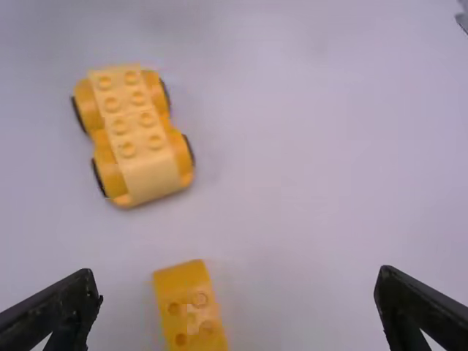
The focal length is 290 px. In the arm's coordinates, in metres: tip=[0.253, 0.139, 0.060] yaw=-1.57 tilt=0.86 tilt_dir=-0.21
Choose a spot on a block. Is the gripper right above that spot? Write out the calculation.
Block: at (189, 307)
Going straight down, the gripper lands at: (207, 288)
Error right in the picture ≈ -0.010 m
Error up in the picture ≈ -0.009 m
Picture right, in the arm's axes = (cos(yaw), sin(yaw)) = (cos(-1.57), sin(-1.57)) = (0.001, -1.000)
Picture up, in the arm's axes = (-sin(yaw), cos(yaw)) = (1.000, 0.001)
Move = error right × picture right + error up × picture up = -0.010 × (0.001, -1.000) + (-0.009) × (1.000, 0.001) = (-0.009, 0.010) m
Goal = tip + move = (0.253, 0.139) + (-0.009, 0.010) = (0.244, 0.149) m
Length of the move = √((-0.009)² + 0.010²) = 0.013 m
Lined up (within 0.02 m)? 0.013 < 0.02, so yes
